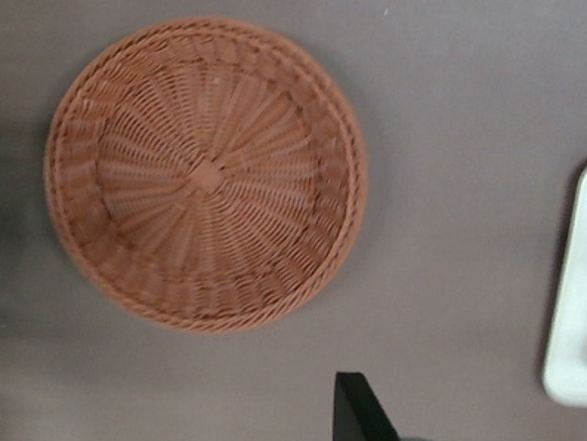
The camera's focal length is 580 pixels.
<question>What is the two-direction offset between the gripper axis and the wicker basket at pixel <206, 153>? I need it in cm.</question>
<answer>Right: 0.8 cm, then up: 2.9 cm</answer>
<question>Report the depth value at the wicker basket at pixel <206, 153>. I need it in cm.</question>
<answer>55.1 cm</answer>
